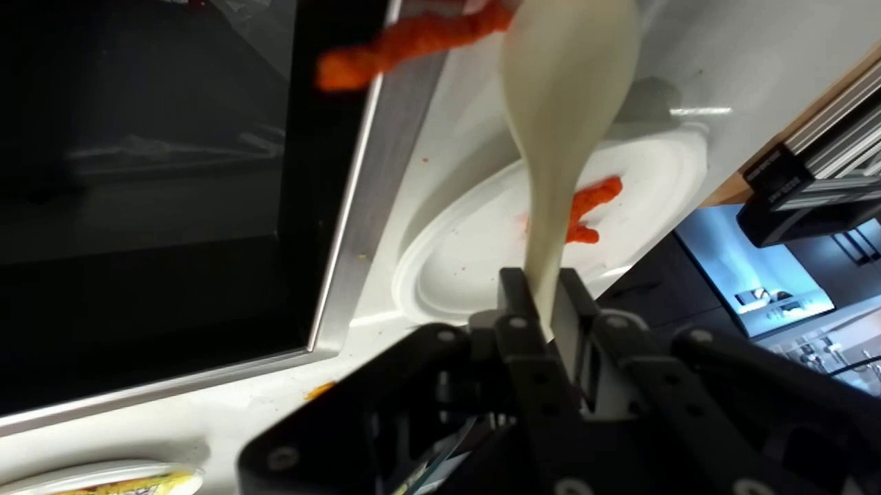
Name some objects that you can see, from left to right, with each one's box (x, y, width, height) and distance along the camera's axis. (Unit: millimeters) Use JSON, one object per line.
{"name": "black glass cooktop", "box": [0, 0, 386, 415], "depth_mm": 369}
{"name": "white oval plate", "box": [392, 124, 314, 200], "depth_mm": 238}

